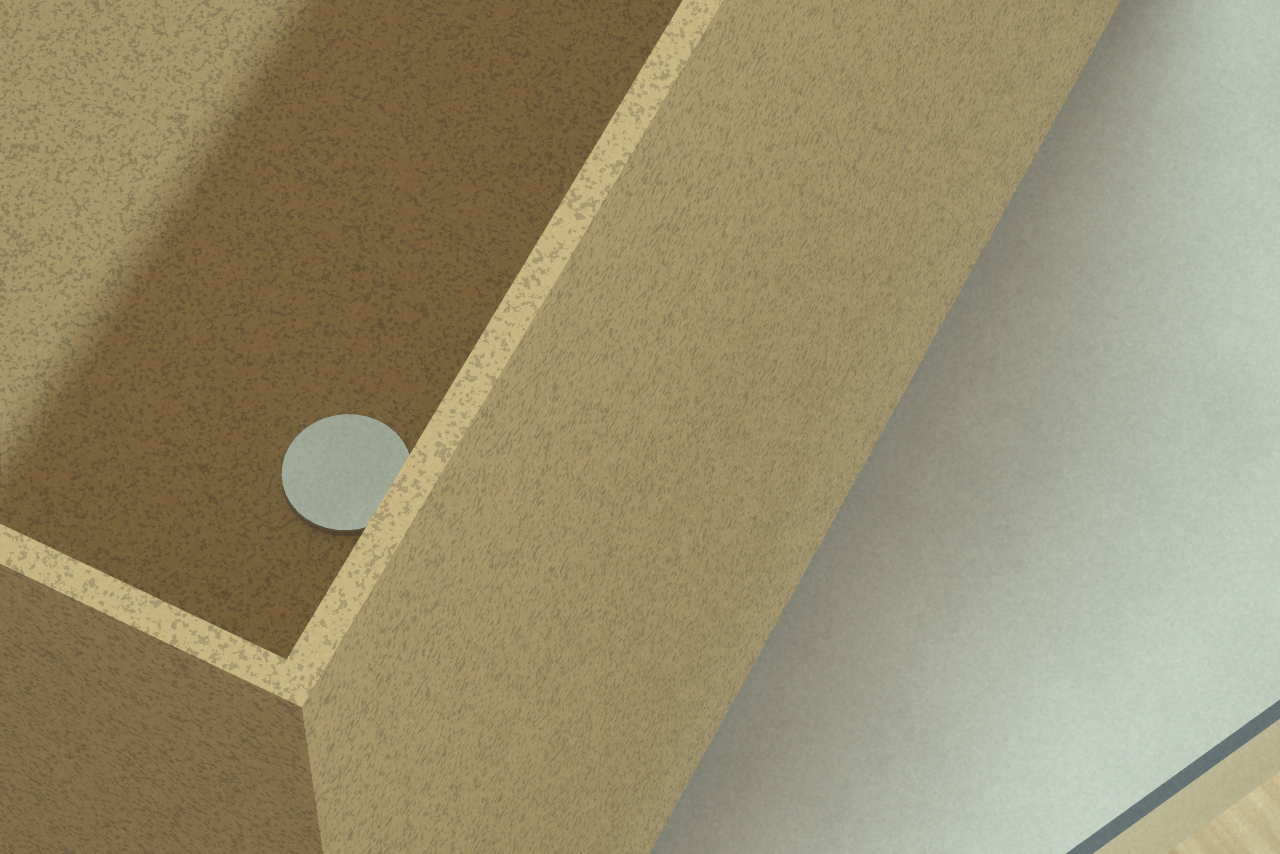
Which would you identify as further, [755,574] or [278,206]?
[278,206]

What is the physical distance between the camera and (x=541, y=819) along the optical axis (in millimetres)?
686

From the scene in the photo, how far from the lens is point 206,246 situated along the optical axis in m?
0.819

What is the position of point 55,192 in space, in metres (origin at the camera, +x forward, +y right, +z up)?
(0.824, -0.097, 0.039)

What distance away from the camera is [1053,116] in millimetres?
831

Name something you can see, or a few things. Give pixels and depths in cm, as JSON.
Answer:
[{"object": "coin", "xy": [341, 472], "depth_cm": 79.8}]

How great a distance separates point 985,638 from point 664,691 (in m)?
0.079

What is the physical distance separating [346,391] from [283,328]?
0.016m

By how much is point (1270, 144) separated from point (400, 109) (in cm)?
14.5

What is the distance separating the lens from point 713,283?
64.4cm

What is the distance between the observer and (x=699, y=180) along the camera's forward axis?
2.010 ft

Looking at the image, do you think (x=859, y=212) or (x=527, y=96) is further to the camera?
(x=527, y=96)

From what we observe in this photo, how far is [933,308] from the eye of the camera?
2.633 feet

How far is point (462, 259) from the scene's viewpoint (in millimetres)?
818

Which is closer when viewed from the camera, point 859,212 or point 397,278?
point 859,212

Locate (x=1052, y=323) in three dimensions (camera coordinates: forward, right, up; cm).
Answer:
(81.6, 6.8, 1.7)

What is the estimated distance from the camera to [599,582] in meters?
0.657

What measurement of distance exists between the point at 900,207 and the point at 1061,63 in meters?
0.087
